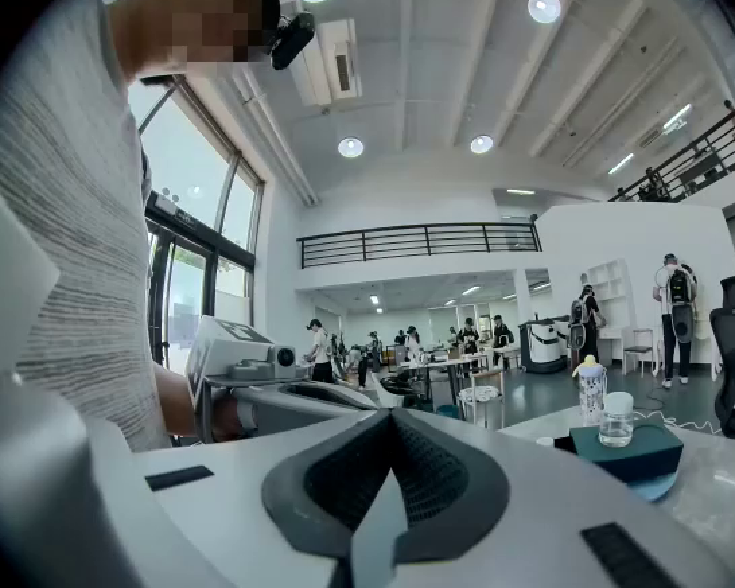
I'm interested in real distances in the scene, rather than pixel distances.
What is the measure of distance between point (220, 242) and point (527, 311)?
5986 millimetres

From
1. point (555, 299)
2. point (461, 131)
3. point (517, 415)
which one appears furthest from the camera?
point (461, 131)

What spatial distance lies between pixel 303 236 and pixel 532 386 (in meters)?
5.39

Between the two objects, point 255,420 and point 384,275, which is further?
point 384,275

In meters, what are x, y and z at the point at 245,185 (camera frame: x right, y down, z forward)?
(-2.305, -2.044, 3.355)

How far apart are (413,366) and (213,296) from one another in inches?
110.05

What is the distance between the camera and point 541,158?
13.508ft

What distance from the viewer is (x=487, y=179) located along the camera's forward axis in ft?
14.18

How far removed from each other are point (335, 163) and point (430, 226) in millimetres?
2828

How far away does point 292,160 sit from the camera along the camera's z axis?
3607 mm

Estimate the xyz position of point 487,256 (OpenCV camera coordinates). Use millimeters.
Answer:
(2696, -894, 4078)

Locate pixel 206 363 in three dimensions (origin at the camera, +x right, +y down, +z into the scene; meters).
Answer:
(-0.131, 0.053, 0.138)

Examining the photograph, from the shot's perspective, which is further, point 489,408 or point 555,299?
point 555,299

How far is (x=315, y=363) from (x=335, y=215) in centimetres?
329.4

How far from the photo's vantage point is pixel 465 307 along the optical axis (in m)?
5.19

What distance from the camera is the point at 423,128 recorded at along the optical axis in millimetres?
3928

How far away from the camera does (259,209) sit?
3612 mm

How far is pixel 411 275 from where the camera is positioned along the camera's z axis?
164.76 inches

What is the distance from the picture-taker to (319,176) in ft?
15.99

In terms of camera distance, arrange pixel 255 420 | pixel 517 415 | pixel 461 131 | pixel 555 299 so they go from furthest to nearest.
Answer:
pixel 461 131, pixel 555 299, pixel 517 415, pixel 255 420

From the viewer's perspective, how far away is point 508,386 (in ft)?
8.54

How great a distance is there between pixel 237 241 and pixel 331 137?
295.1cm

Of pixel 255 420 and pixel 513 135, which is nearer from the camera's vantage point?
pixel 255 420
